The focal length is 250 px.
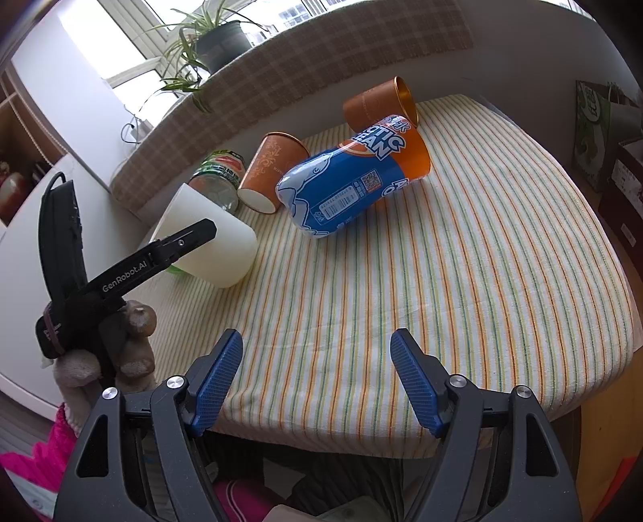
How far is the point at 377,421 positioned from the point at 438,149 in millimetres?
257

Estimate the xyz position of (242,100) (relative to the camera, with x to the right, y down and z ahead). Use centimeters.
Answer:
(-13.5, -30.3, 36.2)

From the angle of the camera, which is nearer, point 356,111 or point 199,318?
point 199,318

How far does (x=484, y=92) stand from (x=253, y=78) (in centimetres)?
42.0

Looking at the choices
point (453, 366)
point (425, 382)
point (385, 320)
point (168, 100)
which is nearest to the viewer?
point (425, 382)

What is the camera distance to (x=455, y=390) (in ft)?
0.211

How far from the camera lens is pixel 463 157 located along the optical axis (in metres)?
0.198

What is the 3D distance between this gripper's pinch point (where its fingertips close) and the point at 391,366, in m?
0.049

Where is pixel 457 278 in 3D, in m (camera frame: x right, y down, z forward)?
(0.092, 0.007, 0.144)

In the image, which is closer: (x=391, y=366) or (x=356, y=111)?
(x=391, y=366)

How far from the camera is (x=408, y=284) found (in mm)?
160

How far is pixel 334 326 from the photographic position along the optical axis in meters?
0.169

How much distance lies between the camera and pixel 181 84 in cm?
30.0

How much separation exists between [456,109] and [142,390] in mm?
469

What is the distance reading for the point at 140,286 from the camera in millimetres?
389

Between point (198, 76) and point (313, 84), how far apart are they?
0.213 metres

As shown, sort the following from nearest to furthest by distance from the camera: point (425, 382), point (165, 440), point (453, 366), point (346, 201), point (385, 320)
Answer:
point (165, 440) < point (425, 382) < point (453, 366) < point (385, 320) < point (346, 201)

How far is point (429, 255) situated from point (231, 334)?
139mm

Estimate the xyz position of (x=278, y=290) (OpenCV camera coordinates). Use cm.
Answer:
(-3.3, 2.0, 21.3)

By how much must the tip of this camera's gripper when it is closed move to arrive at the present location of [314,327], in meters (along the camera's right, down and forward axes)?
(-0.003, 0.007, 0.045)

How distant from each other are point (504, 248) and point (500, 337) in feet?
0.208

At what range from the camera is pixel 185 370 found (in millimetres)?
210

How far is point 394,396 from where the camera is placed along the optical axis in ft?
0.405

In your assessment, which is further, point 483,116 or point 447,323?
point 483,116

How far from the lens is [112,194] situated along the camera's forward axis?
52.8cm

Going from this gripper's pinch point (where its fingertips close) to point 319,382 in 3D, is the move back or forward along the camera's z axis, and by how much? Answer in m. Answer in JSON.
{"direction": "forward", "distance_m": 0.020}

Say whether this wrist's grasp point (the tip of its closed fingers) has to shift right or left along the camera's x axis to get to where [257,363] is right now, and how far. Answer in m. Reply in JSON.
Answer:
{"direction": "left", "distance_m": 0.047}
